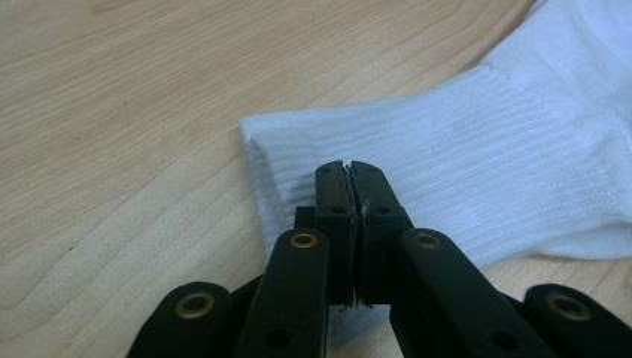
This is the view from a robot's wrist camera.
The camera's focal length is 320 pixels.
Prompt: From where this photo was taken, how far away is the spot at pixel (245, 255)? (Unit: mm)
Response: 112

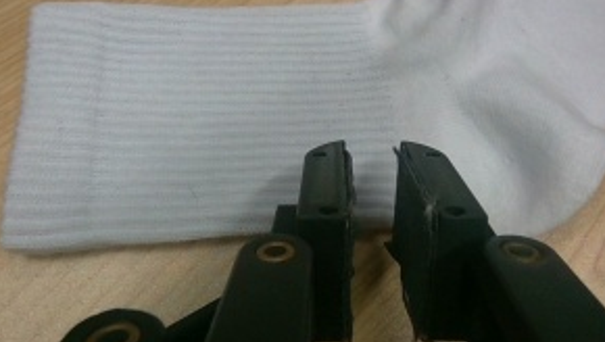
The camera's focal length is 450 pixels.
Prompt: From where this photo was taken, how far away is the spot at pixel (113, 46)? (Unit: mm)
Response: 132

